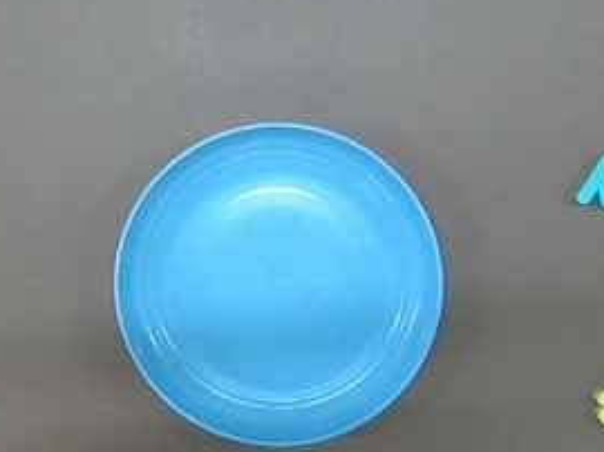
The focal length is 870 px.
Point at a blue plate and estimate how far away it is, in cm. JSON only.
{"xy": [278, 287], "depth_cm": 54.2}
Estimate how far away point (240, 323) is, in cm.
54.6
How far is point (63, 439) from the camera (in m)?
0.57
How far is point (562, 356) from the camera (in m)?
0.55
